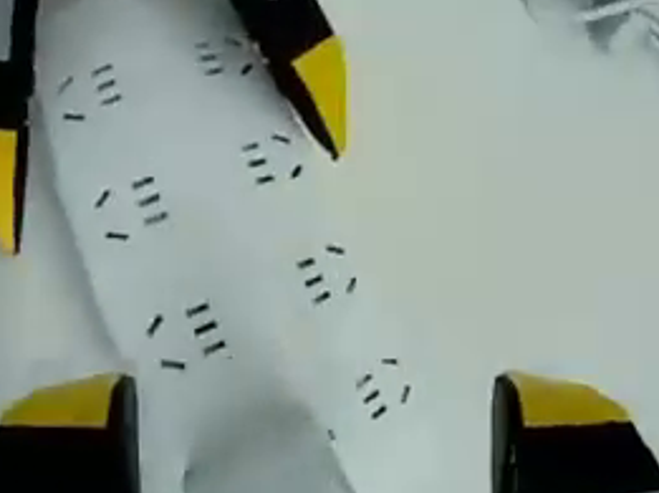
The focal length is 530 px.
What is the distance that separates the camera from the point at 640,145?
322 millimetres

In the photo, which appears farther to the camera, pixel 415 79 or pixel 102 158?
pixel 415 79

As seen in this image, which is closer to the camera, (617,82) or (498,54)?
(498,54)

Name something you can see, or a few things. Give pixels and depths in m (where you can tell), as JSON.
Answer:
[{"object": "power strip", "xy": [203, 221], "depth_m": 0.174}, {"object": "coiled white cable", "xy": [645, 1]}, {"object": "charger", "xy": [261, 476], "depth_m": 0.156}]

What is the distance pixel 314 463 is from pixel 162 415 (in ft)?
0.163

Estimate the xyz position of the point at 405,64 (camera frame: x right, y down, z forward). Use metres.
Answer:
(0.039, -0.092, 0.260)

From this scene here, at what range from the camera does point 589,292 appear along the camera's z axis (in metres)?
0.271

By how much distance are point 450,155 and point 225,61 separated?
12.1cm

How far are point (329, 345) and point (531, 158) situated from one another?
16.7cm

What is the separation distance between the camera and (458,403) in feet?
0.742

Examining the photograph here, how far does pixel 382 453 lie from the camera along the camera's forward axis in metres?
0.185

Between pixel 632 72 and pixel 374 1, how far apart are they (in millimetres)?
223

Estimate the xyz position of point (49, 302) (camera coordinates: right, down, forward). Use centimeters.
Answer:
(-10.1, 2.4, 17.5)

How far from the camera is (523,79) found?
29.1cm

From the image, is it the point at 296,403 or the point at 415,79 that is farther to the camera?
the point at 415,79

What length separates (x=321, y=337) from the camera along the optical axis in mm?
182

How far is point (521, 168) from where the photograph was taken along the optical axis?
27.2cm

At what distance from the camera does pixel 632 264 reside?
0.952 ft
